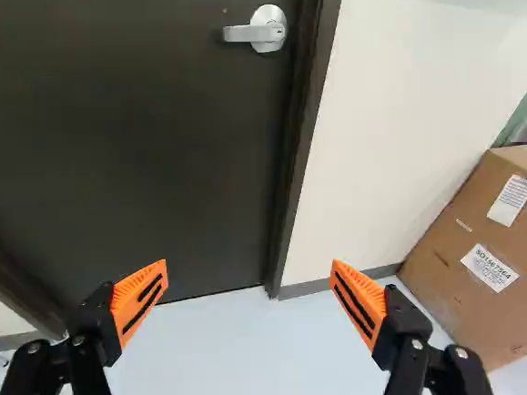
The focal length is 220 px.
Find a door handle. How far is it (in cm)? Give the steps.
Location: (265, 32)
Edges: (223, 28), (286, 28)
Size in the image = 286 - 223 = 63 px
Actual size ≈ 11.7 cm
Distance from the camera = focal length * actual size / size in the image = 220 * 11.7 / 63 = 40.9 cm
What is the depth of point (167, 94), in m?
0.48
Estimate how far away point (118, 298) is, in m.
0.13
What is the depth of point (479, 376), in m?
0.09
